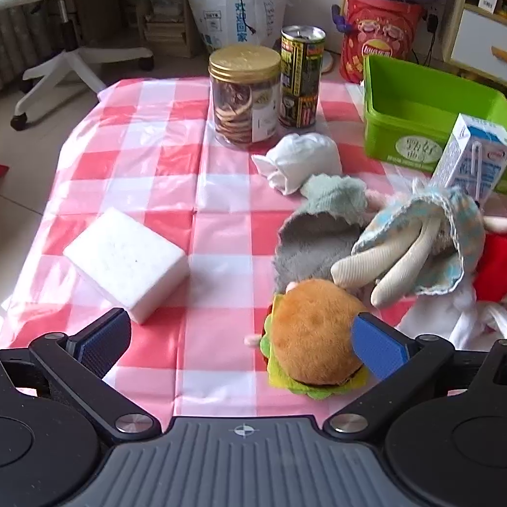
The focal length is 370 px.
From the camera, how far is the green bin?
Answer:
0.517 meters
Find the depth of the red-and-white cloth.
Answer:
0.430 meters
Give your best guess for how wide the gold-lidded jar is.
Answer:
0.075 meters
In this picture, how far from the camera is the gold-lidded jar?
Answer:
0.356 meters
